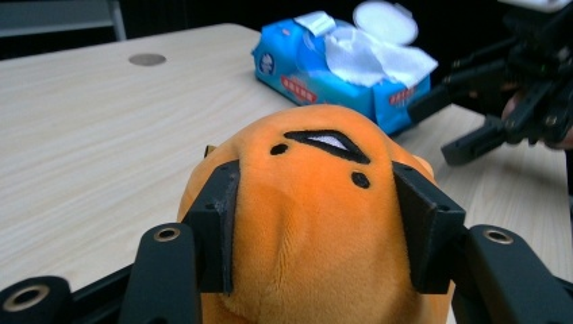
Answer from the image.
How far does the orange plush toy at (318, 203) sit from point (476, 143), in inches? approximately 7.5 in
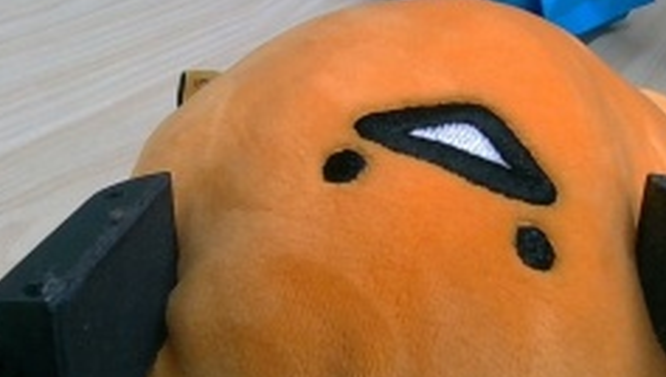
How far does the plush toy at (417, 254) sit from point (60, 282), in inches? approximately 1.6 in
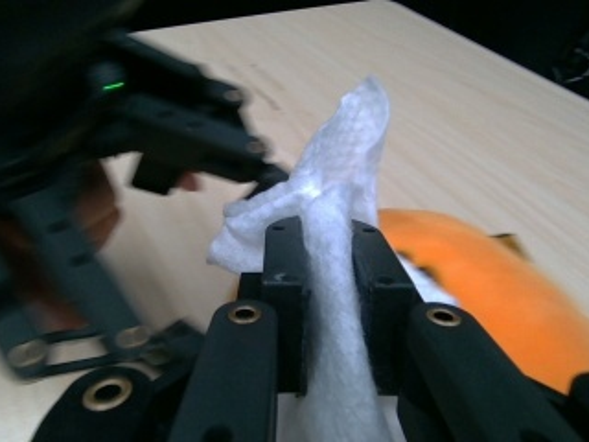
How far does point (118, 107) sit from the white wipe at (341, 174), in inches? approximately 2.8 in
